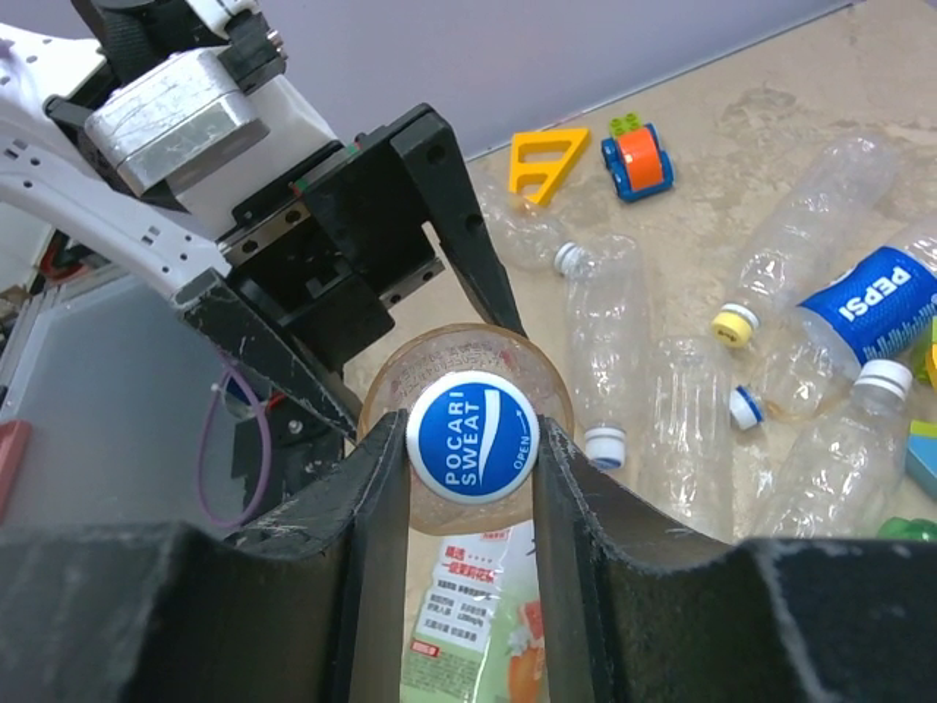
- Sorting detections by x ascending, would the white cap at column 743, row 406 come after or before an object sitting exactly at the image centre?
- after
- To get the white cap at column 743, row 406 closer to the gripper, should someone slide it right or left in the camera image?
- left
